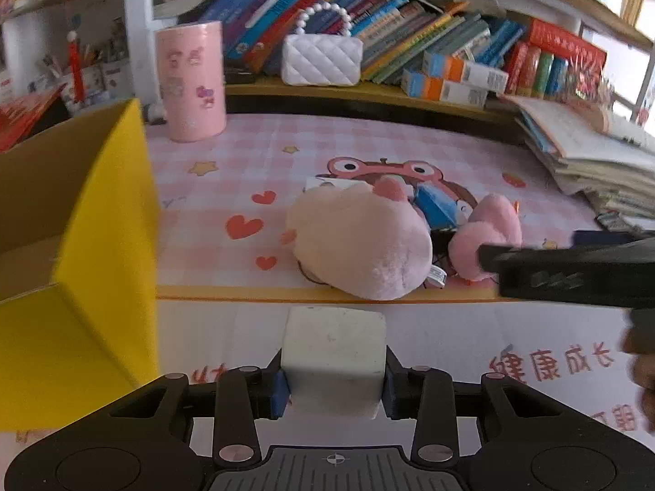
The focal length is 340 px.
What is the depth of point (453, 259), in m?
0.25
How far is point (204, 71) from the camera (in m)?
0.35
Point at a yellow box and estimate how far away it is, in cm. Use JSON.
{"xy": [104, 249], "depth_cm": 13.6}
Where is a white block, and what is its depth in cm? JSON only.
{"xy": [334, 361], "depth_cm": 11.5}
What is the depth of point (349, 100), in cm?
50.5
